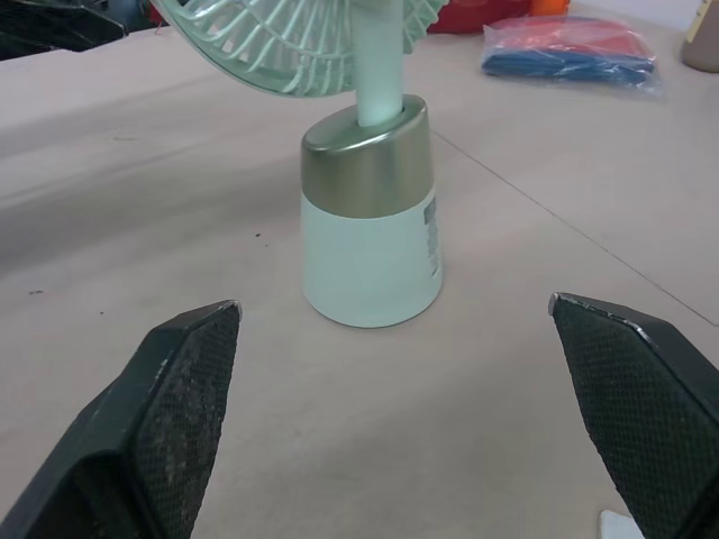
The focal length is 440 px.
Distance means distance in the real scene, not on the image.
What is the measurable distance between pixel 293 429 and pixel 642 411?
15.5 centimetres

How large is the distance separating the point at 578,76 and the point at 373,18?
35.6 cm

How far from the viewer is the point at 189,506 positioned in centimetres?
7.0

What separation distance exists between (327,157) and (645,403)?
0.486ft

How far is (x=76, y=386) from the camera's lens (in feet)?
0.711

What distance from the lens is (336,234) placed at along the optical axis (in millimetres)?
206

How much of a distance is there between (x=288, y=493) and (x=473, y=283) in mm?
147

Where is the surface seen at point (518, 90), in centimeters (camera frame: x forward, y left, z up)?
(43.4, -15.9, 18.1)

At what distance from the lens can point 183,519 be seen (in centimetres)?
6.8

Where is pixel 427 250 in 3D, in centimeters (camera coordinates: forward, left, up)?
(22.2, -3.5, 1.1)

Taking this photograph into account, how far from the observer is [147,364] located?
0.067m

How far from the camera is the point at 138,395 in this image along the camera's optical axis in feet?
0.200

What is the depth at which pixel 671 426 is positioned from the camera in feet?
0.207

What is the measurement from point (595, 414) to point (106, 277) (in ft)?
0.906

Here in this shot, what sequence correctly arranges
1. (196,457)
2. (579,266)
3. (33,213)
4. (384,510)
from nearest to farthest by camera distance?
(196,457), (384,510), (579,266), (33,213)

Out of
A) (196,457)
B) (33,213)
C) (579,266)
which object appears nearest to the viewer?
(196,457)

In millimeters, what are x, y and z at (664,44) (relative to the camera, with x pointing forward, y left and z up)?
(496, -351, 261)

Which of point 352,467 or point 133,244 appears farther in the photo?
point 133,244

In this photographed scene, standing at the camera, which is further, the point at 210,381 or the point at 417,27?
the point at 417,27

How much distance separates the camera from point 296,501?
175 millimetres

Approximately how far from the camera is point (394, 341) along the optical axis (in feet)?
0.746

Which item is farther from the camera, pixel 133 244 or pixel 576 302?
pixel 133 244
